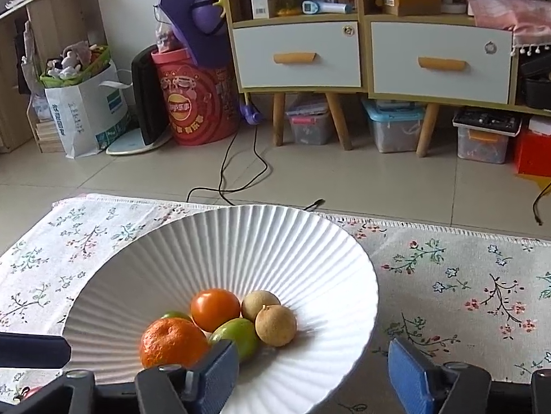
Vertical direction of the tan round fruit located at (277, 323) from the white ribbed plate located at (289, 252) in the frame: down
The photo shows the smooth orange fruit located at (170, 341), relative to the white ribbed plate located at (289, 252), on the left.
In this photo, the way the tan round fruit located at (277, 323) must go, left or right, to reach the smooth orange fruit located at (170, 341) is left.
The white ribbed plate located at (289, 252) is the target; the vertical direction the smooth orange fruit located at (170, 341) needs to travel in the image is up.
